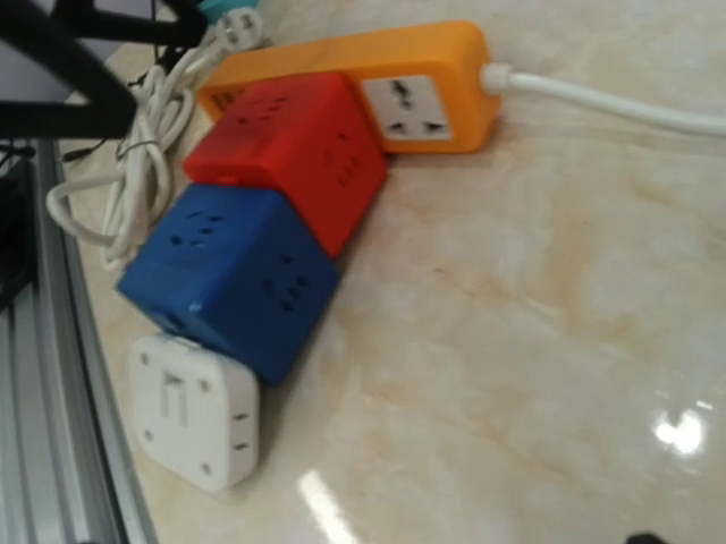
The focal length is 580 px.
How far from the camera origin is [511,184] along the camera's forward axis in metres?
0.241

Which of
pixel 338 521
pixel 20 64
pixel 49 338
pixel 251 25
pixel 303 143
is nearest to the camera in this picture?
pixel 338 521

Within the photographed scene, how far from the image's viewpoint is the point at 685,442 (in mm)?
160

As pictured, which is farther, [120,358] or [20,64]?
[20,64]

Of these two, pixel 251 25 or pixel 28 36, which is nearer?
pixel 28 36

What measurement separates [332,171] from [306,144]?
1.9cm

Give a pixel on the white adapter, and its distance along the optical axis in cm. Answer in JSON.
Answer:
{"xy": [192, 414], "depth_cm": 22.0}

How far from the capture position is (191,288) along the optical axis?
20.3 cm

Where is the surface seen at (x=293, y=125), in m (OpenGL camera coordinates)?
(-0.026, 0.059, -0.226)

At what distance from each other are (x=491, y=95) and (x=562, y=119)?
1.37 inches

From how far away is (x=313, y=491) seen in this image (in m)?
0.213

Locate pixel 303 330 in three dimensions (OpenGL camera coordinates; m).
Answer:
(-0.022, -0.024, -0.238)

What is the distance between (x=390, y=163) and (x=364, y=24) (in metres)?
0.133

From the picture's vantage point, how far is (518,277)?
0.217 m

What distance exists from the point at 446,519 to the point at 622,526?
0.188ft

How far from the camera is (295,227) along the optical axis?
0.746 feet

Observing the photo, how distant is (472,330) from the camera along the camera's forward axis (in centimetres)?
21.6

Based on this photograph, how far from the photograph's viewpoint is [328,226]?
0.799 feet
